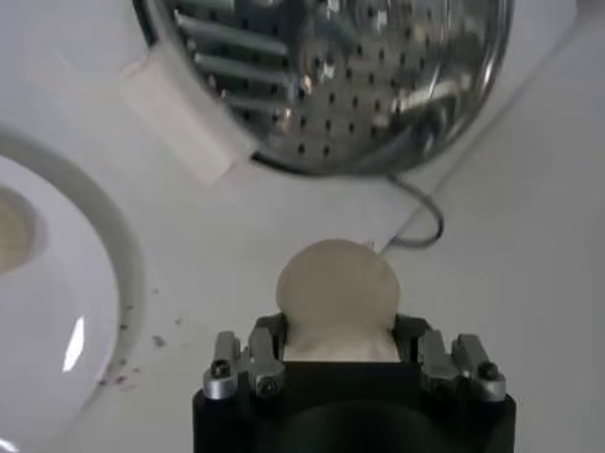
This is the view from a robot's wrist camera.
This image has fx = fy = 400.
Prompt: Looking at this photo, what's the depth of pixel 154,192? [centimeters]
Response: about 44.4 centimetres

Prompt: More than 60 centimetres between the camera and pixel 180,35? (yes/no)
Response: no

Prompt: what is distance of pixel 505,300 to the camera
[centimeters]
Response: about 58.3 centimetres

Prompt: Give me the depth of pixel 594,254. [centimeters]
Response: about 55.7 centimetres

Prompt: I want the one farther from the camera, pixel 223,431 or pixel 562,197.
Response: pixel 562,197

